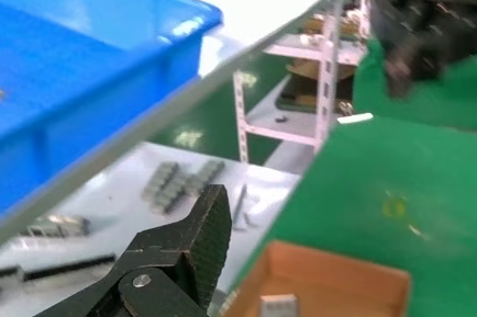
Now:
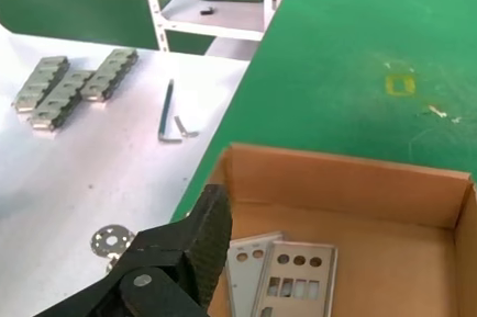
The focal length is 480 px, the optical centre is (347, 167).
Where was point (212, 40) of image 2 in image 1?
[280, 143]
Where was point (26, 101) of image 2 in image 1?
[149, 192]
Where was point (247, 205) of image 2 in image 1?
[277, 279]
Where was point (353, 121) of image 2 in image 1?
[355, 231]
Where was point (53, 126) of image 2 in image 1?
[164, 211]
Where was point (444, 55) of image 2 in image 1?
[430, 189]
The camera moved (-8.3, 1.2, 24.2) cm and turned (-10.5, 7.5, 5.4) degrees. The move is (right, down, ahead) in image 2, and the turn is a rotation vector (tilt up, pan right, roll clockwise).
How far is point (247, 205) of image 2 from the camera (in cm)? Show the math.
Match in image 1: (277, 279)
Lens distortion: small
Corrected for the turn = (277, 279) rotated by (10.5, -7.5, -5.4) degrees = (221, 200)
Parallax in x = 221 − 247 = -26 px
Pixels from centre = 221 − 347 = -126 px
Depth = (focal length × move right − pixels from centre × move ahead) / parallax = (480 × (-8.3) − (-126) × 24.2) / (-26) = (-3984 − (-3049.2)) / (-26) = -934.8 / (-26) = 36.0 cm
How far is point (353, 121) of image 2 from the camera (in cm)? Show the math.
Match in image 1: (355, 231)
Lens distortion: small
Corrected for the turn = (355, 231) rotated by (10.5, -7.5, -5.4) degrees = (294, 145)
Parallax in x = 294 − 353 = -59 px
Pixels from centre = 294 − 347 = -53 px
Depth = (focal length × move right − pixels from centre × move ahead) / parallax = (480 × (-8.3) − (-53) × 24.2) / (-59) = (-3984 − (-1282.6)) / (-59) = -2701.4 / (-59) = 45.8 cm
